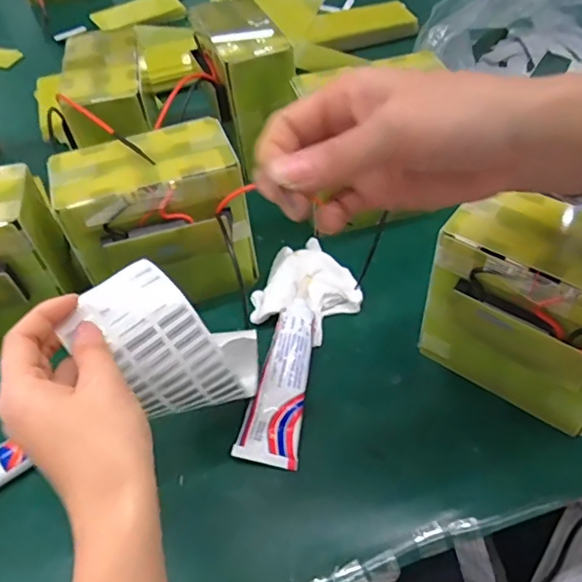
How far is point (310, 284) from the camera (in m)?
0.47
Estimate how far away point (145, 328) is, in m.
0.31
